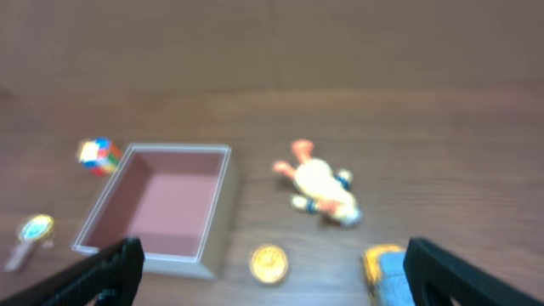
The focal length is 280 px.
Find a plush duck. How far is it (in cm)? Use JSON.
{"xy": [327, 199], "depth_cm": 43.6}
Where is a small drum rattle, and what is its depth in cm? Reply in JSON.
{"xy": [35, 235], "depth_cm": 50.9}
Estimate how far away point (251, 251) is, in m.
0.448
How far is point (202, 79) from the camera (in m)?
0.695
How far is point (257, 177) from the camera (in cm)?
53.8
